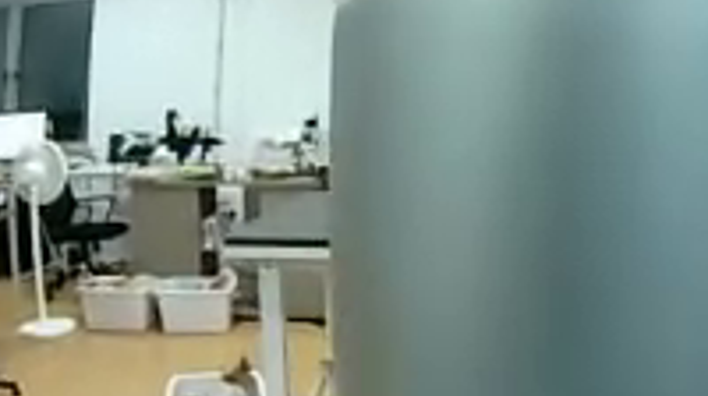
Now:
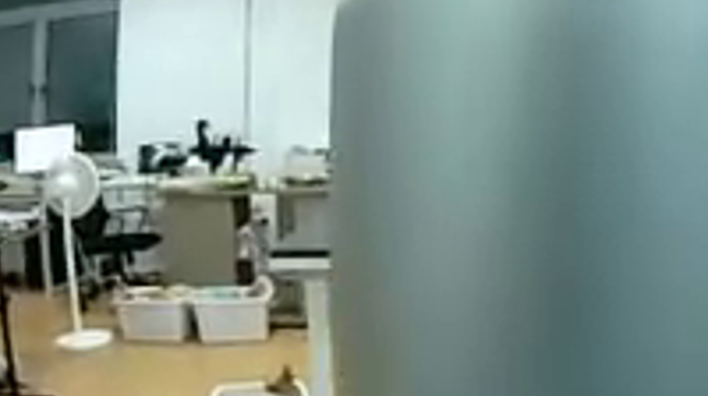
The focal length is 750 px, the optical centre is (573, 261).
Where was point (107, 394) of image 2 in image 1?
[68, 381]
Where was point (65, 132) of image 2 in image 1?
[36, 119]
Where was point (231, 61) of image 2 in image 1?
[204, 52]
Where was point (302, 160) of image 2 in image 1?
[270, 153]
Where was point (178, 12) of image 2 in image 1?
[153, 1]
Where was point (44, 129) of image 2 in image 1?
[16, 115]
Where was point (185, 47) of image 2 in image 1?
[158, 37]
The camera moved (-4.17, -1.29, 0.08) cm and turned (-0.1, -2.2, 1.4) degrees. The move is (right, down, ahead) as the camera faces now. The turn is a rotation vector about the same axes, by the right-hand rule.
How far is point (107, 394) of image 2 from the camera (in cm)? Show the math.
Match in image 1: (68, 381)
Lens distortion: too large to triangulate
Depth: about 259.8 cm
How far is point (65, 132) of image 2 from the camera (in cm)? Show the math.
Match in image 1: (36, 119)
Lens distortion: too large to triangulate
Depth: about 453.7 cm
